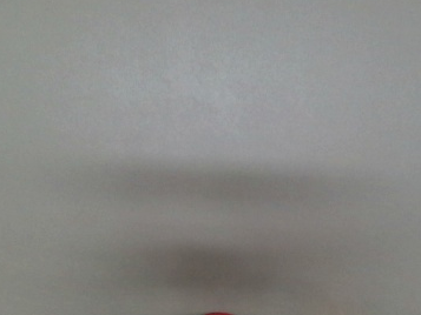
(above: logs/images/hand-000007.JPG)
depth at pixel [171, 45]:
41.1 centimeters
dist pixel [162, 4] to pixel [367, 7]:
18.0 centimeters
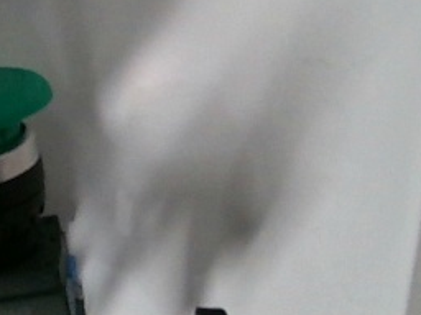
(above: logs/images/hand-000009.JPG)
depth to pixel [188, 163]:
16.6 centimeters
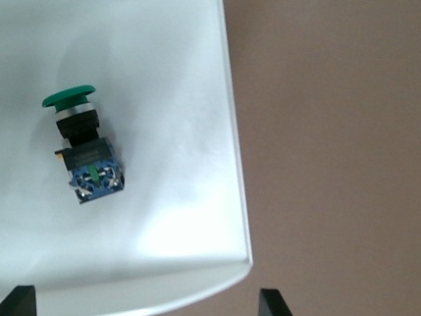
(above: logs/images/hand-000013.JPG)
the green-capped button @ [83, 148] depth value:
25.4 centimeters
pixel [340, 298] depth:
39.8 centimeters
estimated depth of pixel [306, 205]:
39.1 centimeters
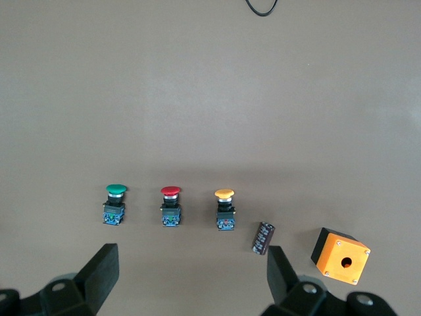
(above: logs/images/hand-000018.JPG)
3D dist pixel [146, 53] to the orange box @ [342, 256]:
55.1 centimeters
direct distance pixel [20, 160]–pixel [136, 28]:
36.5 centimeters
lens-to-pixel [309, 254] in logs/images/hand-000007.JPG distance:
42.3 centimeters
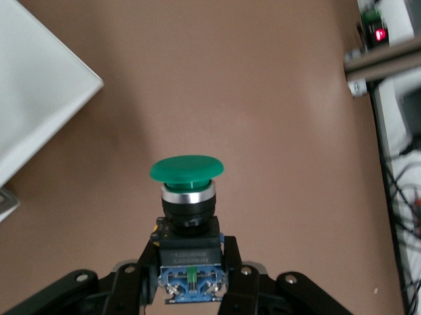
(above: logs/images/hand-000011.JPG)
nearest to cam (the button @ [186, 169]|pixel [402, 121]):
The button @ [186, 169]
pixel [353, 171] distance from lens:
47.4 centimeters
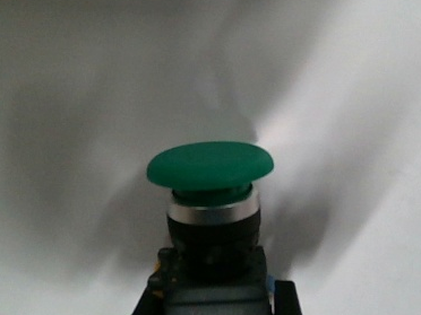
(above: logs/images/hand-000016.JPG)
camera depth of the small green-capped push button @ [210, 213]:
12.6 centimeters
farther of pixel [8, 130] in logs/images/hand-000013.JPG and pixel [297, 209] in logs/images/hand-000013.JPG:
Pixel [297, 209] in logs/images/hand-000013.JPG
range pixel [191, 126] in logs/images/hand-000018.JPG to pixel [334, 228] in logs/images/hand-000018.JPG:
37.3 centimeters
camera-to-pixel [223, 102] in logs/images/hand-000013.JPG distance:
30.3 centimeters
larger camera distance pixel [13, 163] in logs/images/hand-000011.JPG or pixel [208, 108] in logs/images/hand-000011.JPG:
Pixel [208, 108] in logs/images/hand-000011.JPG
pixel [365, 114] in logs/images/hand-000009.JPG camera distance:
17.4 centimeters
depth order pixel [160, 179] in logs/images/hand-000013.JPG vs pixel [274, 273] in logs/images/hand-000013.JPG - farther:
Pixel [274, 273] in logs/images/hand-000013.JPG
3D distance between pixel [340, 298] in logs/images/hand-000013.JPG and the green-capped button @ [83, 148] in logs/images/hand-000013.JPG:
30.2 centimeters
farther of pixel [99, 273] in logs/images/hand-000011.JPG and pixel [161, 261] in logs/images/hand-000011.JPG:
Pixel [99, 273] in logs/images/hand-000011.JPG
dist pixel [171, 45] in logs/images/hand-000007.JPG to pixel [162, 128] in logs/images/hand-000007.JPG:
7.4 centimeters
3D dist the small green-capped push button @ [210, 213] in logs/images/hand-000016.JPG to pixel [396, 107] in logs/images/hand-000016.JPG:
8.3 centimeters
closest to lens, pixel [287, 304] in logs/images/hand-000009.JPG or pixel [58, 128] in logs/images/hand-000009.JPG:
Pixel [58, 128] in logs/images/hand-000009.JPG
